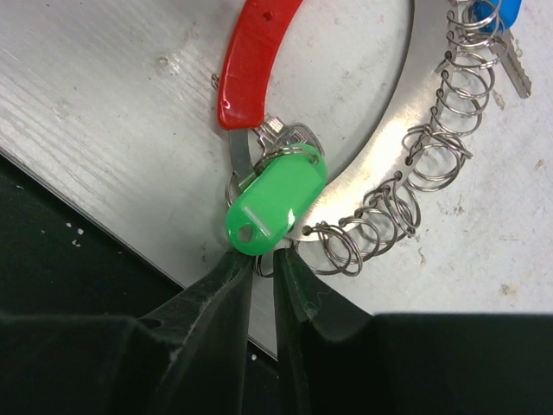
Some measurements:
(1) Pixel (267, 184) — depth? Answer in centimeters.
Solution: 12.8
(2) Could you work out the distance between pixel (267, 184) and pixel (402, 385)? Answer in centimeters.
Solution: 10.1
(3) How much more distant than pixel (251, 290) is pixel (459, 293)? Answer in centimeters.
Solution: 4.2
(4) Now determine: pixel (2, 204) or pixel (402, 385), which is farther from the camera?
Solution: pixel (2, 204)
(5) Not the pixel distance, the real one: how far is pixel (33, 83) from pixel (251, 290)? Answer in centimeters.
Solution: 10.4
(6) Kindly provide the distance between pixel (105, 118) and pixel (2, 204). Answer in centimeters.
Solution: 4.5
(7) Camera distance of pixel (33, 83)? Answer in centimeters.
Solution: 12.2
